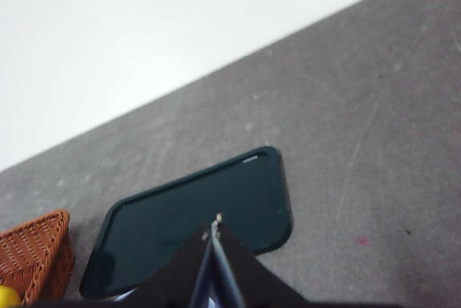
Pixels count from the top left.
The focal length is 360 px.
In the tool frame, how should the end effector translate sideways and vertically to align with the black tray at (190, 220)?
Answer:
2.6 centimeters to the left; 15.2 centimeters down
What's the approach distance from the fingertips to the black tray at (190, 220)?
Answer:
27.7 centimeters
